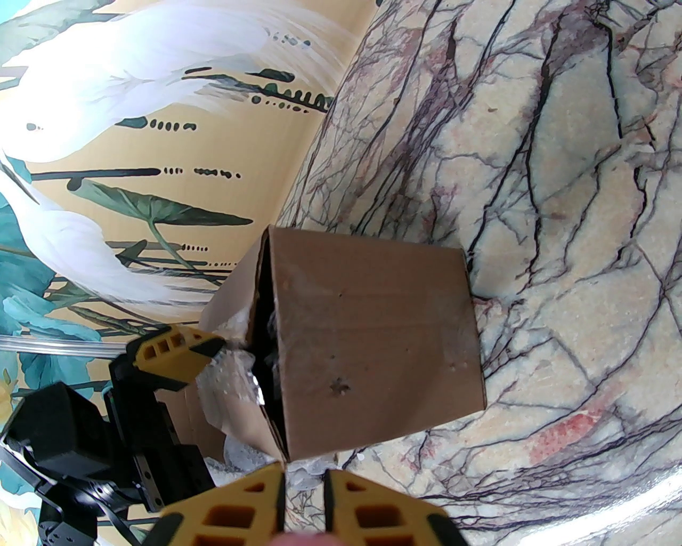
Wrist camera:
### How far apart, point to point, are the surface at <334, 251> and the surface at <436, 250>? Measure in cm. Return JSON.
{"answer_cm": 9.0}

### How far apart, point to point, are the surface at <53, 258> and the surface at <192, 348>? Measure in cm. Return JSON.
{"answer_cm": 60.3}

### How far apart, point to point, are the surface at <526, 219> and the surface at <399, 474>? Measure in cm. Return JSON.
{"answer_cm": 27.1}

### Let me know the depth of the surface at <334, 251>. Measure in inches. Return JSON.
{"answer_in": 8.4}

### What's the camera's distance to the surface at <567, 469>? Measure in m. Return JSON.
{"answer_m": 0.157}

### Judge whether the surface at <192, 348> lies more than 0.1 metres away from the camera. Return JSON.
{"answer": true}

